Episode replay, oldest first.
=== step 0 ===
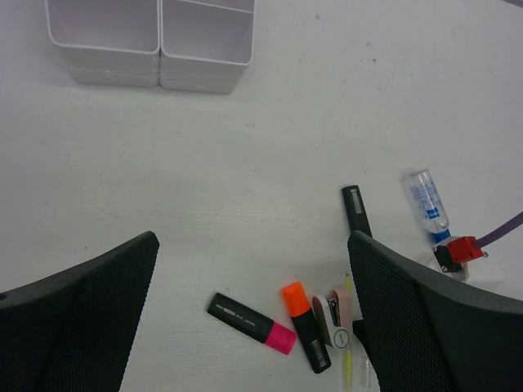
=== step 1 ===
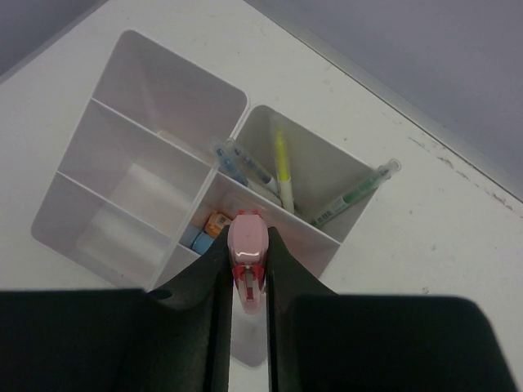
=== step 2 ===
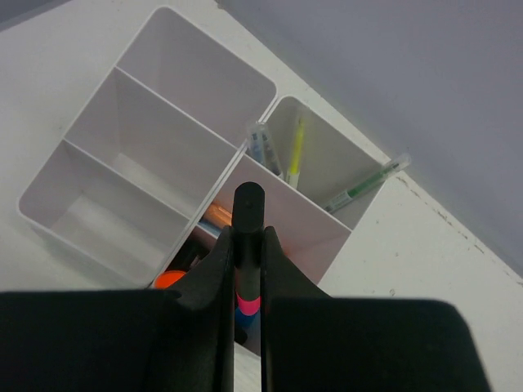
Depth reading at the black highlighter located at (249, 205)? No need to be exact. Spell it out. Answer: one hundred sixteen millimetres
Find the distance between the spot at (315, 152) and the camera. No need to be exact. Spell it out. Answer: two hundred thirty-nine millimetres
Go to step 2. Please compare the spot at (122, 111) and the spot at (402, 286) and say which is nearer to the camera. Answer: the spot at (122, 111)
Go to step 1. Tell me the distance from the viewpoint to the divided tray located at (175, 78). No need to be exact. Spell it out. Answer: two hundred nineteen millimetres
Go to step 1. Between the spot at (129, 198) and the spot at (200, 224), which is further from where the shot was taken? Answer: the spot at (129, 198)
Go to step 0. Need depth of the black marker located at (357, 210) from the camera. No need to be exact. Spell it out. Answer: four hundred sixteen millimetres
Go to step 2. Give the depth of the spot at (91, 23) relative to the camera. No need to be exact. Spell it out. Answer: three hundred thirty-one millimetres
